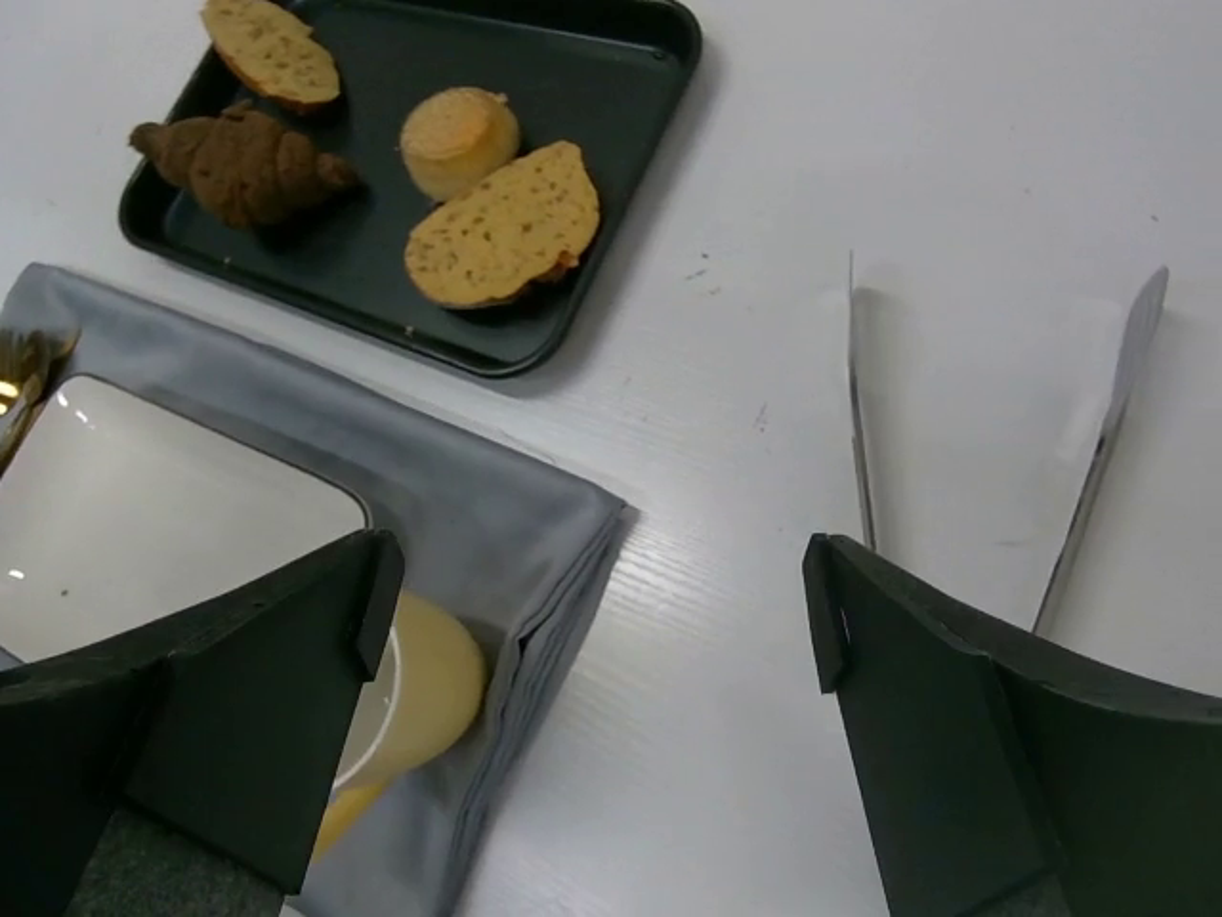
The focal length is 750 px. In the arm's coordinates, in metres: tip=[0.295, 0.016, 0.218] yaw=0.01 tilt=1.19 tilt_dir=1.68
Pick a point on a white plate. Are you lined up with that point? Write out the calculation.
White plate: pixel (138, 514)
Spot straight below the gripper: (728, 628)
Offset right in the picture ≈ -0.333 m
Offset up in the picture ≈ 0.067 m
Picture right, in the arm's axes = (cos(yaw), sin(yaw)) = (cos(0.01), sin(0.01)) = (1.000, 0.010)
Picture up, in the arm's axes = (-sin(yaw), cos(yaw)) = (-0.010, 1.000)
Move = offset right × picture right + offset up × picture up = -0.333 × (1.000, 0.010) + 0.067 × (-0.010, 1.000) = (-0.334, 0.064) m
Target = tip + move = (0.295, 0.016) + (-0.334, 0.064) = (-0.039, 0.080) m
Length of the move = √((-0.334)² + 0.064²) = 0.340 m
Lined up (within 0.02 m)? 0.340 ≥ 0.02, so no
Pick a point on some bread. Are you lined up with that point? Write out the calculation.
Bread: pixel (520, 230)
Spot straight below the gripper: (728, 628)
Offset right in the picture ≈ -0.099 m
Offset up in the picture ≈ 0.205 m
Picture right, in the arm's axes = (cos(yaw), sin(yaw)) = (cos(0.01), sin(0.01)) = (1.000, 0.010)
Picture up, in the arm's axes = (-sin(yaw), cos(yaw)) = (-0.010, 1.000)
Move = offset right × picture right + offset up × picture up = -0.099 × (1.000, 0.010) + 0.205 × (-0.010, 1.000) = (-0.101, 0.204) m
Target = tip + move = (0.295, 0.016) + (-0.101, 0.204) = (0.194, 0.220) m
Length of the move = √((-0.101)² + 0.204²) = 0.228 m
Lined up (within 0.02 m)? 0.228 ≥ 0.02, so no
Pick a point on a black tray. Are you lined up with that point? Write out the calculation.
Black tray: pixel (592, 75)
Spot straight below the gripper: (728, 628)
Offset right in the picture ≈ -0.067 m
Offset up in the picture ≈ 0.320 m
Picture right, in the arm's axes = (cos(yaw), sin(yaw)) = (cos(0.01), sin(0.01)) = (1.000, 0.010)
Picture up, in the arm's axes = (-sin(yaw), cos(yaw)) = (-0.010, 1.000)
Move = offset right × picture right + offset up × picture up = -0.067 × (1.000, 0.010) + 0.320 × (-0.010, 1.000) = (-0.070, 0.319) m
Target = tip + move = (0.295, 0.016) + (-0.070, 0.319) = (0.225, 0.335) m
Length of the move = √((-0.070)² + 0.319²) = 0.327 m
Lined up (within 0.02 m)? 0.327 ≥ 0.02, so no
